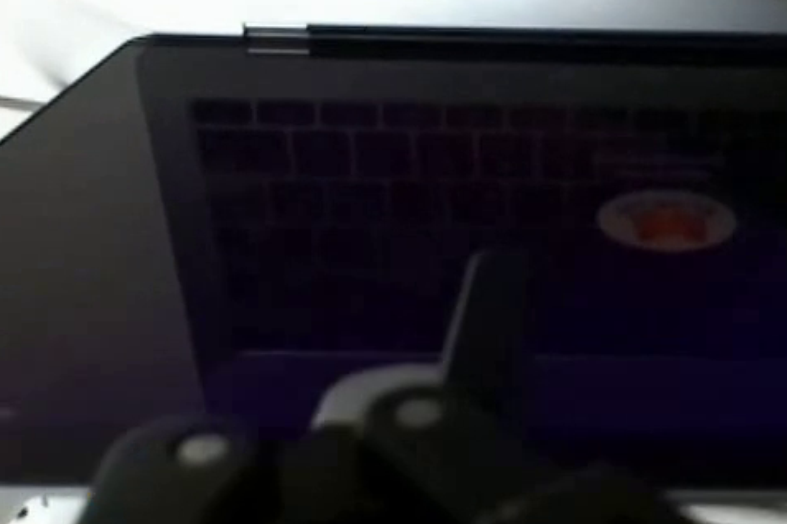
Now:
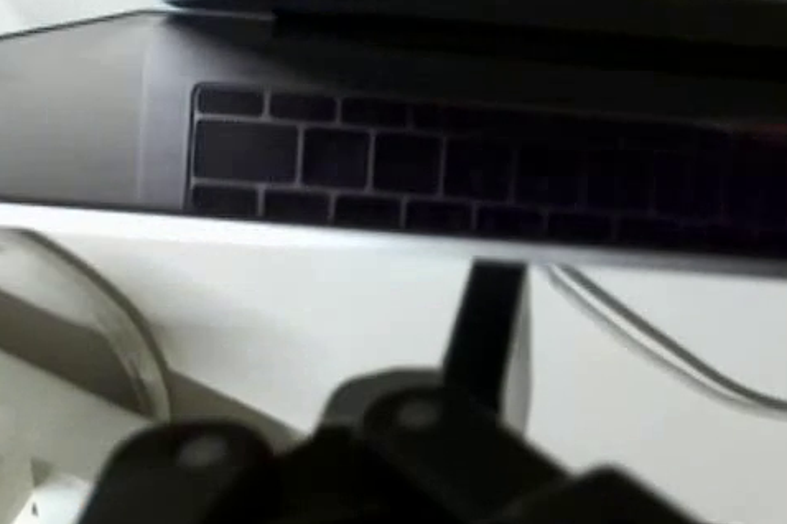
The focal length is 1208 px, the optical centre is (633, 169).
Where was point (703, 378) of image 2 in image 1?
hidden
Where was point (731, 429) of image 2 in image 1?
hidden
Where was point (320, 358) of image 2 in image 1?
hidden
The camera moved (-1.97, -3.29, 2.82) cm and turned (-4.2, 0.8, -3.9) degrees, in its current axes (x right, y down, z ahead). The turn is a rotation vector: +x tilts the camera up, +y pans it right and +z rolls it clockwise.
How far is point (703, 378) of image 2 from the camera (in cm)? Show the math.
Same point in image 1: hidden, so can't triangulate
Estimated depth: about 36.9 cm
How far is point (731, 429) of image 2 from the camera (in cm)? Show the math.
Same point in image 1: hidden, so can't triangulate
Estimated depth: about 37.5 cm
